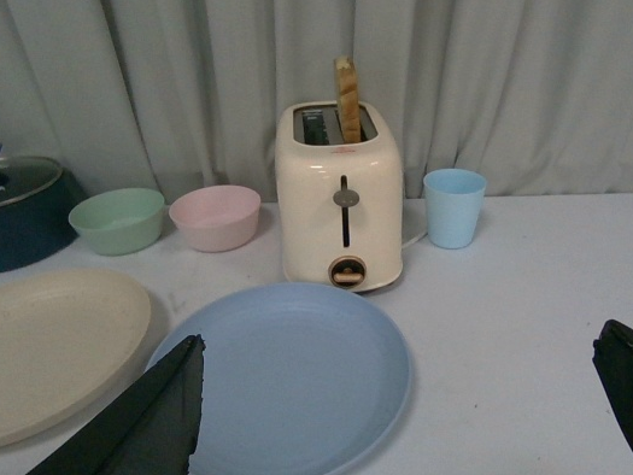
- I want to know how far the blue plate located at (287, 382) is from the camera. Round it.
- 17 inches
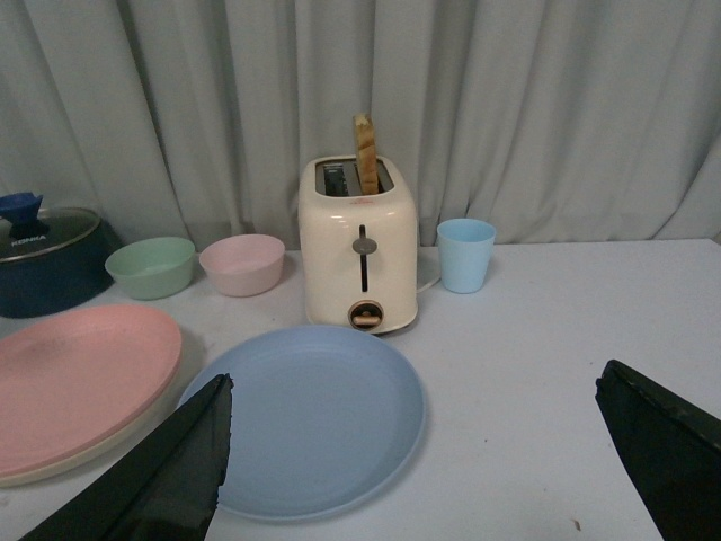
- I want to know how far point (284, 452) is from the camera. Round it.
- 15 inches
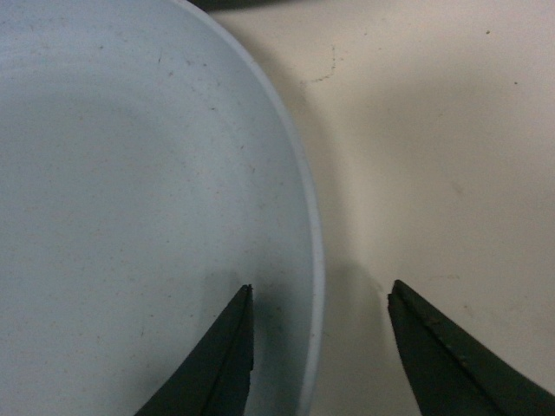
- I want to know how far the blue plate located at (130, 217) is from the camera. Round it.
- 5 inches
